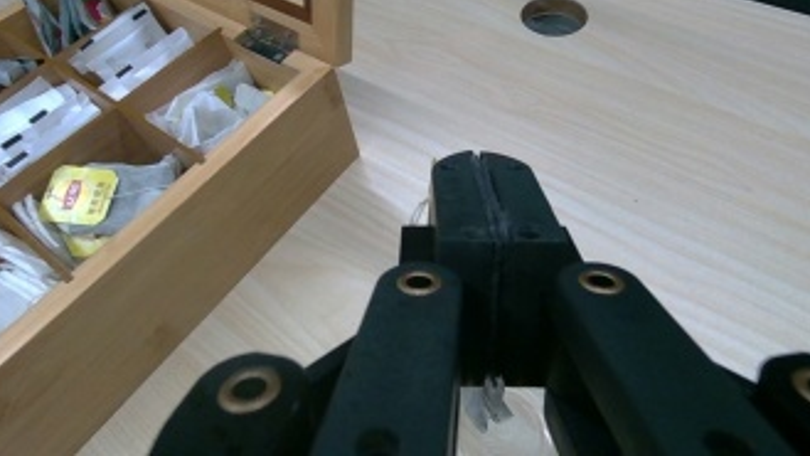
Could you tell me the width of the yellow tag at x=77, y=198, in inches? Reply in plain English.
The width of the yellow tag at x=77, y=198 is 1.2 in.
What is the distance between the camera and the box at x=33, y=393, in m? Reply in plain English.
The distance between the lens and the box at x=33, y=393 is 0.208 m.
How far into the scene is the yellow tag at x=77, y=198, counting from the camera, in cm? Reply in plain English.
The yellow tag at x=77, y=198 appears at a camera distance of 25.4 cm.
